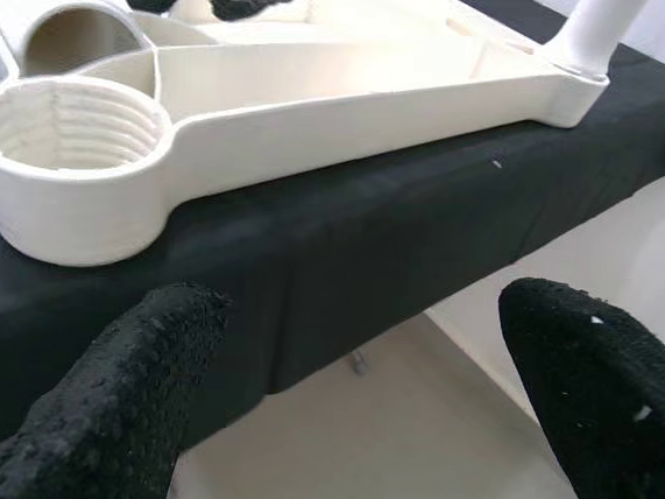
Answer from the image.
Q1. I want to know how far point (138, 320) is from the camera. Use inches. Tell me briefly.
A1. About 2.9 inches from the camera.

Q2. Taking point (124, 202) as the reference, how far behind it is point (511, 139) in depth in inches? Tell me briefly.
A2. Around 7.1 inches deeper.

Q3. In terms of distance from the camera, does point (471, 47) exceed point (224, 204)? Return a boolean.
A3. True

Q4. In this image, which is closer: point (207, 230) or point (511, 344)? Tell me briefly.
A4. Point (511, 344), it seems.

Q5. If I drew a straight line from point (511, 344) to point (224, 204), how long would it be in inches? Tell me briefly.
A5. Best guess: 5.4 inches.

